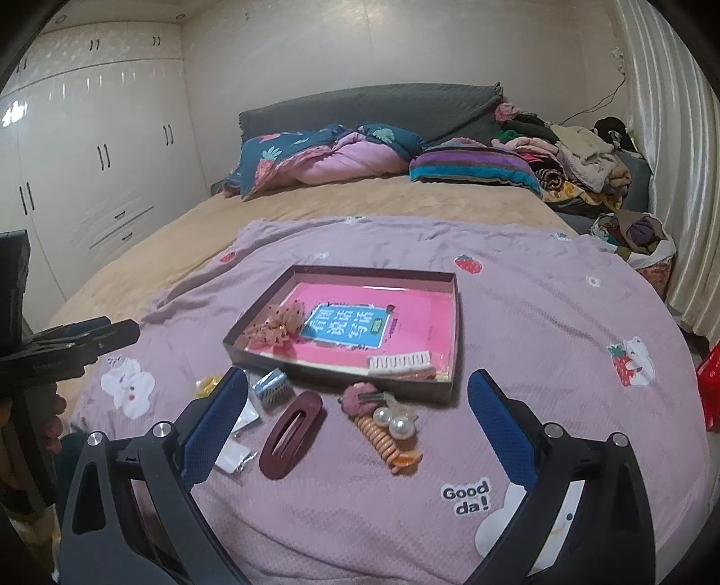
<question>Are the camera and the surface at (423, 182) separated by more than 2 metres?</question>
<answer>no</answer>
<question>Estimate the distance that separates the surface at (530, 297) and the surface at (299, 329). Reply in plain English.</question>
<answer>Roughly 0.381 metres in a straight line.</answer>
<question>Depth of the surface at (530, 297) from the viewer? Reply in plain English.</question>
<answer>0.397 metres or so.</answer>
